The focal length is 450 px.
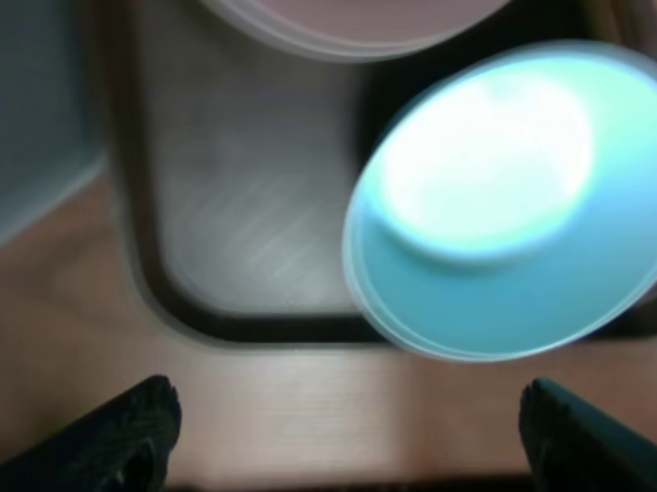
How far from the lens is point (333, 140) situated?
7.07 inches

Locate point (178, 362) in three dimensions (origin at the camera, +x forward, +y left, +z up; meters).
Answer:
(0.233, 0.078, -0.061)

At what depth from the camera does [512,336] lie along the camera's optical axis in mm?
190

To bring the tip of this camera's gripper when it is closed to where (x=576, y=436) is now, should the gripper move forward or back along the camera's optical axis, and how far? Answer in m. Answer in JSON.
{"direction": "back", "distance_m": 0.023}

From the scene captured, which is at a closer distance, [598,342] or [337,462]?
[598,342]

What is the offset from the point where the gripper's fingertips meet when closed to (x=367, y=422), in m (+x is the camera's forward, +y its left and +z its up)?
(0.174, -0.021, -0.074)

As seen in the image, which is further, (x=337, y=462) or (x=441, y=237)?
(x=337, y=462)

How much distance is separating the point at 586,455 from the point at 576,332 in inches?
5.12

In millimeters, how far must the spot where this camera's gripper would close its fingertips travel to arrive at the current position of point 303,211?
111

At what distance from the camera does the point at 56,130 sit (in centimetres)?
14.0

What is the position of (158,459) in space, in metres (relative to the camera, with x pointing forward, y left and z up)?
(0.092, 0.035, -0.044)

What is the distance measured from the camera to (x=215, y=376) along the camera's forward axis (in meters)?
0.240

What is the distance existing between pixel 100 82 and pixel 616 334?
276 mm

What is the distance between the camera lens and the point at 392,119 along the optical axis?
0.582ft

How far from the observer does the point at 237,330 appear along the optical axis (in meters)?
0.218

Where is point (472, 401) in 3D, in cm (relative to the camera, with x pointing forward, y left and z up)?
(26.7, -8.8, -9.5)

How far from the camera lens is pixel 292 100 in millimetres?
171

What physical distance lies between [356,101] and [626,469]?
5.75 inches

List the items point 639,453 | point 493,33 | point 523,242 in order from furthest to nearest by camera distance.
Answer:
1. point 523,242
2. point 493,33
3. point 639,453

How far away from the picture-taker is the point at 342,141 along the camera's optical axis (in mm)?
180

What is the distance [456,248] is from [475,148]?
0.047m

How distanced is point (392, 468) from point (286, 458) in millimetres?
71

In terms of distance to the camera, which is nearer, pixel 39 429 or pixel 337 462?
pixel 39 429

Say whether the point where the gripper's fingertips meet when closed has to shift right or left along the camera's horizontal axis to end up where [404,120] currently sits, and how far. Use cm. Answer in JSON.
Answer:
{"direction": "right", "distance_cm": 2.7}

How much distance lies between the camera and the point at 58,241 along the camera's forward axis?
0.635ft

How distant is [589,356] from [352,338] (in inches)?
5.76

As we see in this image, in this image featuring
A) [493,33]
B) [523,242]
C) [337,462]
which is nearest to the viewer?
[493,33]
